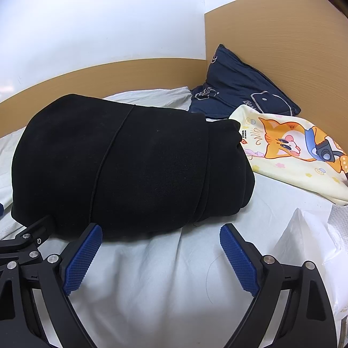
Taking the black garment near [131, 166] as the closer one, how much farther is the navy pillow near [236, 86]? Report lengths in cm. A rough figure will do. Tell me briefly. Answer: 42 centimetres behind.
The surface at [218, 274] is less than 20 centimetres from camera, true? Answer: yes
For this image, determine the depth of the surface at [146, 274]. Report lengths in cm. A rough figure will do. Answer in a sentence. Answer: It's roughly 13 centimetres from the lens.
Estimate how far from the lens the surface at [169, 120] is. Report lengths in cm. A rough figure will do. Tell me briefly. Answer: Approximately 15 centimetres.
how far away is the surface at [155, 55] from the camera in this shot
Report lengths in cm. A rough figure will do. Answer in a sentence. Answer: That's 68 centimetres.
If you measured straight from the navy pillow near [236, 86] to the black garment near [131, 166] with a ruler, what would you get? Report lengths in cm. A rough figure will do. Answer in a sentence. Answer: They're about 60 centimetres apart.
